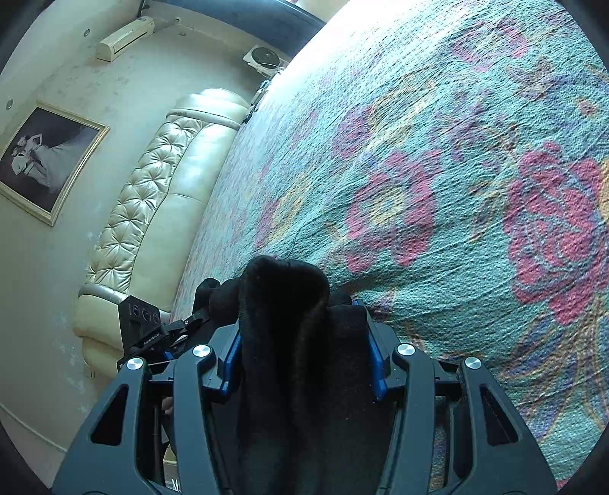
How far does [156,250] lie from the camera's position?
3.310ft

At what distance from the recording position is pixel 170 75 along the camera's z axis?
1.480 metres

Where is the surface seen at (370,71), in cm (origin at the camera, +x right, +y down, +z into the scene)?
(7.3, -20.0, 20.5)

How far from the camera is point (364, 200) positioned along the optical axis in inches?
5.95

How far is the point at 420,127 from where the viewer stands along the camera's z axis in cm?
12.5

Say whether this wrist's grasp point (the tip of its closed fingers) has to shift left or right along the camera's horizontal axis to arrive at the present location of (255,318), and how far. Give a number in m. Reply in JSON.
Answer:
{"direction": "left", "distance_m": 0.021}

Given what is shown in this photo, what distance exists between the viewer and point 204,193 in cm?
118.0

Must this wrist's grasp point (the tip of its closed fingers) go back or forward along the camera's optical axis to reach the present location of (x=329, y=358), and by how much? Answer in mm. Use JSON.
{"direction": "back", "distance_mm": 35}

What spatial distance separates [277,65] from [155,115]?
136.7 centimetres

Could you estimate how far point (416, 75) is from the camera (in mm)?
136

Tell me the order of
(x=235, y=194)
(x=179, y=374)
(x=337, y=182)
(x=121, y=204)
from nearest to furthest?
1. (x=179, y=374)
2. (x=337, y=182)
3. (x=235, y=194)
4. (x=121, y=204)

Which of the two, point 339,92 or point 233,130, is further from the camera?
point 233,130

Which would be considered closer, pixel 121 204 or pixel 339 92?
pixel 339 92

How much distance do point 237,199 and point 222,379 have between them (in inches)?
20.00

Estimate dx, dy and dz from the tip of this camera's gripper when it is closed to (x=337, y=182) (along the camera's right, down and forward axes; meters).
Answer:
(0.025, -0.089, 0.057)

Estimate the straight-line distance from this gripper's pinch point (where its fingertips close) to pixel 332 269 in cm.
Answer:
3.8

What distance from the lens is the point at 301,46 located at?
75.46 inches

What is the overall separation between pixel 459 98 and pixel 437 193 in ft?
0.225

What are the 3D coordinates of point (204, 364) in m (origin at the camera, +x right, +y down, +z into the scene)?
(-0.036, 0.042, 0.070)

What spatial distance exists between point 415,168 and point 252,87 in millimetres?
2414

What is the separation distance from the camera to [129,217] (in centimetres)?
101.1

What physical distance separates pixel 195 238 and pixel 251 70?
80.39 inches

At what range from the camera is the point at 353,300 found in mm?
132

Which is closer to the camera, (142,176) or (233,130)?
(142,176)

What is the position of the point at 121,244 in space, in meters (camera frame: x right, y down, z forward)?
(-0.965, -0.012, 0.953)

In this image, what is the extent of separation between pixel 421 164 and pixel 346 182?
0.068m

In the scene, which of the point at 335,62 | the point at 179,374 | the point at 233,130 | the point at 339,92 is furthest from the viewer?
the point at 233,130
